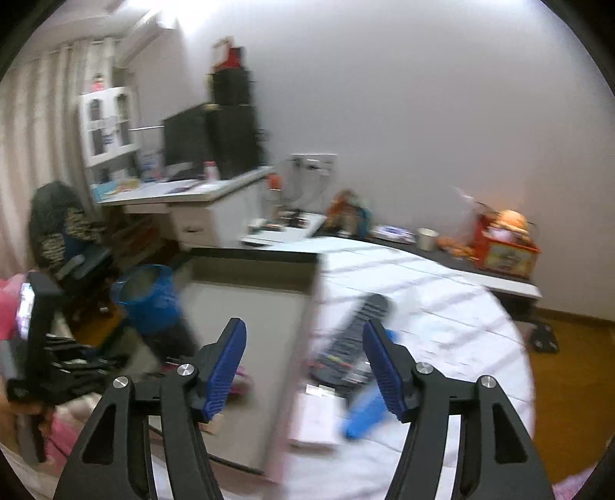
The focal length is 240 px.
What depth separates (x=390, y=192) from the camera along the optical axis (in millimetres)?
1082

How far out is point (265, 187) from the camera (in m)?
1.245

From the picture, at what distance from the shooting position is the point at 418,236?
1.113m

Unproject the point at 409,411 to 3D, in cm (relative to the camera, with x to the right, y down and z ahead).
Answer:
(3.4, 4.8, 6.0)

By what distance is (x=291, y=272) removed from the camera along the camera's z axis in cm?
35.2

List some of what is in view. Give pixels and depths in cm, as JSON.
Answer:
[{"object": "blue tube", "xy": [365, 413], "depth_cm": 18.1}, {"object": "can", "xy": [148, 299], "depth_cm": 18.1}, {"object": "black remote", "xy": [353, 338], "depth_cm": 26.6}]

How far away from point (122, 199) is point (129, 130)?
86.0 centimetres

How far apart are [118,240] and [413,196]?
2.329 metres

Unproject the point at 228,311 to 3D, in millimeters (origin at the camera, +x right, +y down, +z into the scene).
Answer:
(-108, 69, 324)

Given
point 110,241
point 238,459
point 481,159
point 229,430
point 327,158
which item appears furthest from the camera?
point 110,241

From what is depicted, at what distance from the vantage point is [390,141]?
95.0 centimetres

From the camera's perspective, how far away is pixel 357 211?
42.70 inches

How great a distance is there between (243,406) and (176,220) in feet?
3.471

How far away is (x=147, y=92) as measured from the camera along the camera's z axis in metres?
1.275

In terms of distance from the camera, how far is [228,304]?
33.6cm

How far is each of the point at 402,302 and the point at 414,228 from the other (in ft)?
3.084

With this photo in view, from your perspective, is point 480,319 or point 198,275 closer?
point 480,319

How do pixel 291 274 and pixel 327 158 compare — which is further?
pixel 327 158
